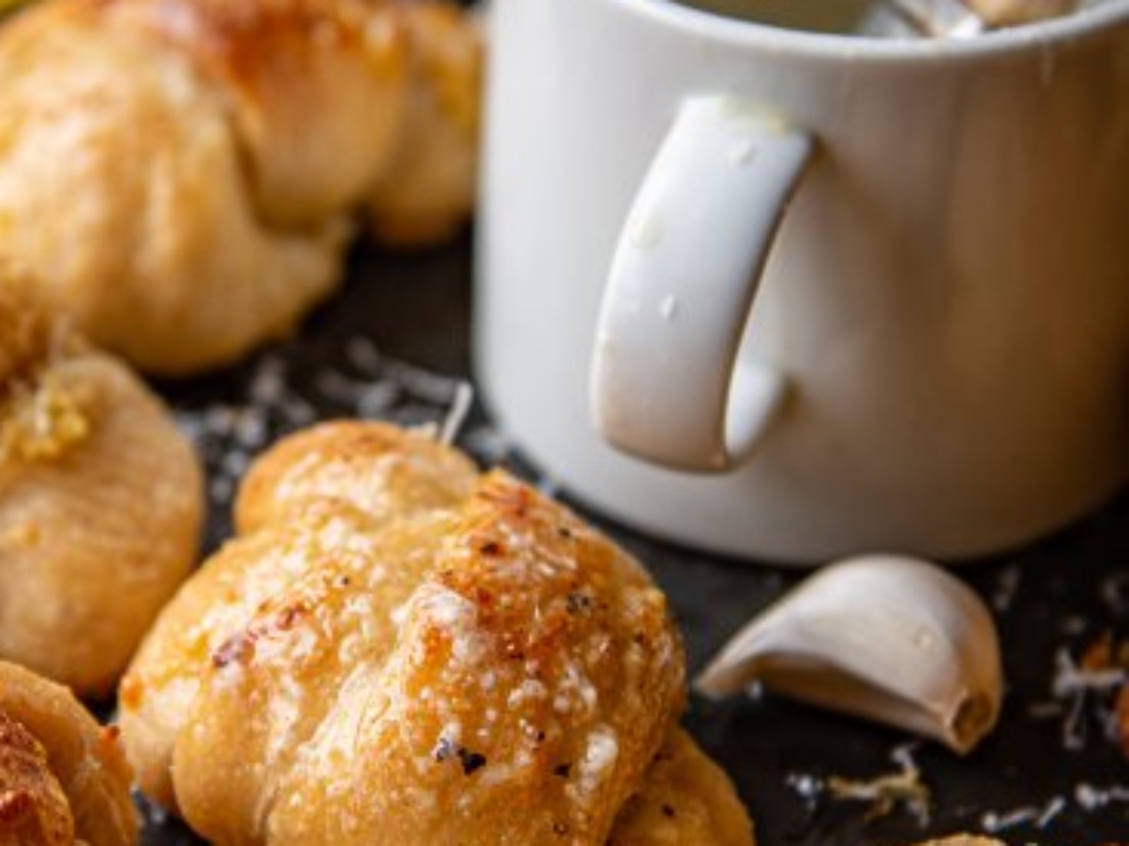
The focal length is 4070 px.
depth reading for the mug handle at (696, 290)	15.9 inches
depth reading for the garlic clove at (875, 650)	16.2 inches
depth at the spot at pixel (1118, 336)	17.1 inches
